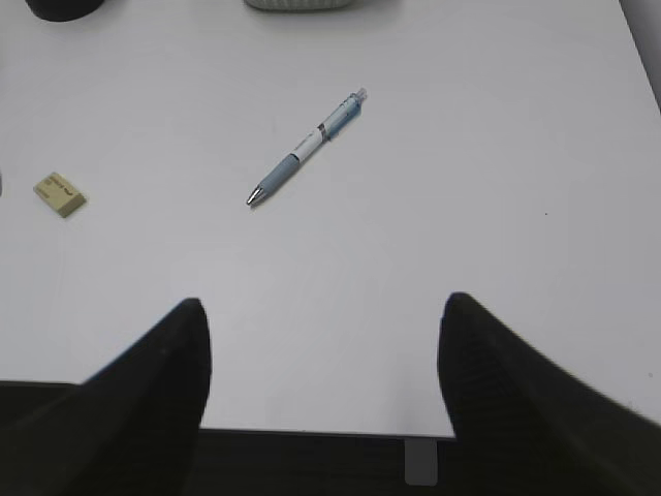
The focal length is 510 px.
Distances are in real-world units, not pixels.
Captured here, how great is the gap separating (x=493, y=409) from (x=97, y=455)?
0.209 ft

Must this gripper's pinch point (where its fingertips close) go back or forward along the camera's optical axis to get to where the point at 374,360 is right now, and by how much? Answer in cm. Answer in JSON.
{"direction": "forward", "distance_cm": 20.3}

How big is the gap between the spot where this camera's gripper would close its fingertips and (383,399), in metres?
0.21

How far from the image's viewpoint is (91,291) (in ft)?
1.15

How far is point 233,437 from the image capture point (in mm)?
310

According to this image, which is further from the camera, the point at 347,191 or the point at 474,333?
the point at 347,191

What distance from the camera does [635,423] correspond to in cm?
7.1

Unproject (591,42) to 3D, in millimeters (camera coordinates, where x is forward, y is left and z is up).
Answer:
(458, -232, 167)

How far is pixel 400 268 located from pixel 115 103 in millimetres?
279

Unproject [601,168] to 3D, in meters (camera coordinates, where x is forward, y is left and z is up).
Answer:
(0.393, -0.207, 0.046)

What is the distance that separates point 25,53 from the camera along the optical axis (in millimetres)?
465

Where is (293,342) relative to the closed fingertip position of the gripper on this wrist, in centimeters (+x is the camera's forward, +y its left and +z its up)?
(20.9, 2.4, -4.8)

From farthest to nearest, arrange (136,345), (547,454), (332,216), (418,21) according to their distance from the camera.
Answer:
(418,21)
(332,216)
(136,345)
(547,454)

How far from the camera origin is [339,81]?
442 mm

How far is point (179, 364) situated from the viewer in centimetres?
9.7

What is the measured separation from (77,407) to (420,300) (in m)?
0.29

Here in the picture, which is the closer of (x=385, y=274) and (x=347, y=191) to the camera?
(x=385, y=274)

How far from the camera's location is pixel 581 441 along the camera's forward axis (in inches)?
2.58

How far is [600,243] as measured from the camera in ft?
1.19

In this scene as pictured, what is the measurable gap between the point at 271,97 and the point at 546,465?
40.0cm

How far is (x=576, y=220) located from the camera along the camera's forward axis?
37.1 cm

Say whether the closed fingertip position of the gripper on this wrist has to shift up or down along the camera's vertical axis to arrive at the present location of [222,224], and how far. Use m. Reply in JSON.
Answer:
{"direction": "up", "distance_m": 0.029}

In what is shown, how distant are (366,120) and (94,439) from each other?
1.237 ft

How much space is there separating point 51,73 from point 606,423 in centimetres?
50.4

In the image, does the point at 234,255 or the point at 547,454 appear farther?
the point at 234,255

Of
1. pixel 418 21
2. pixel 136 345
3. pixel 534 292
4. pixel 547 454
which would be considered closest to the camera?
pixel 547 454

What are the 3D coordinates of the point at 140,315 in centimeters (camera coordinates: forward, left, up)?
(34.1, 12.8, -5.8)
